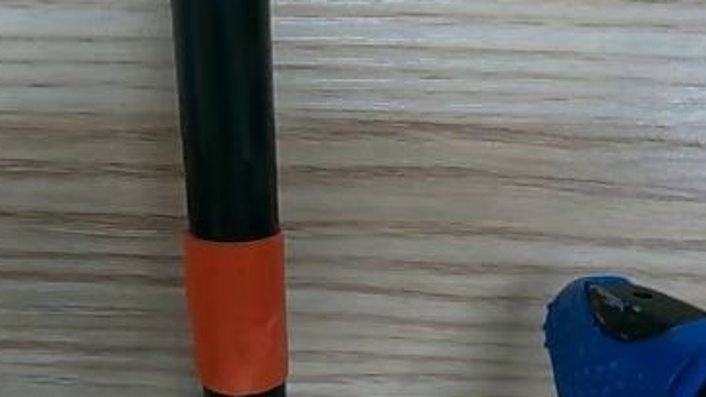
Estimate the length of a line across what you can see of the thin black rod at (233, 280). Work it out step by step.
Physical span ≈ 1.3 cm
Edges: (185, 283), (282, 277)
Apparent span = sqrt((282 - 185)^2 + (283 - 277)^2) = 97 px
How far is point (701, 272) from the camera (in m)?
0.140
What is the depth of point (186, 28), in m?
0.084
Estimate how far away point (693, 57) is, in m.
0.122
